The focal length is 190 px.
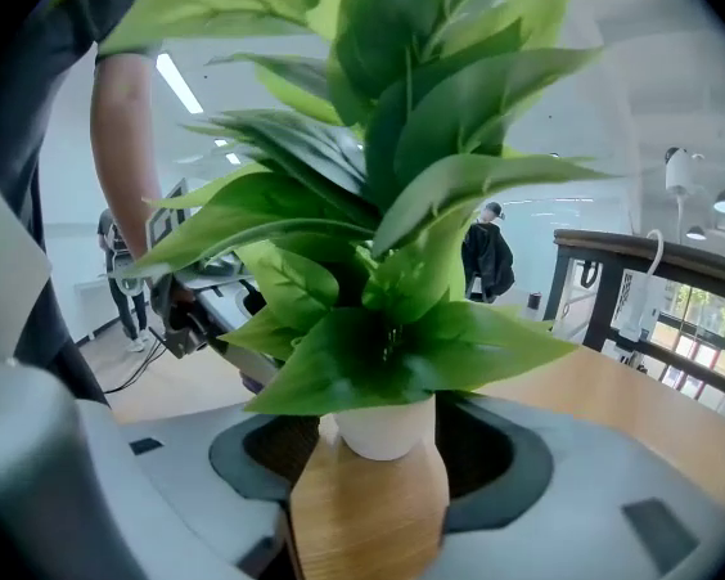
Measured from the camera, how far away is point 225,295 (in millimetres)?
146

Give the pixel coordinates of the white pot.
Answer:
(382, 428)

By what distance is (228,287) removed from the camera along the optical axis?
0.500 ft

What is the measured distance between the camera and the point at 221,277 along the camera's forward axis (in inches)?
6.05

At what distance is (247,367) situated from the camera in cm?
13.6

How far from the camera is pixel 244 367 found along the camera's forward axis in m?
0.136

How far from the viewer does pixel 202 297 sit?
0.128 metres
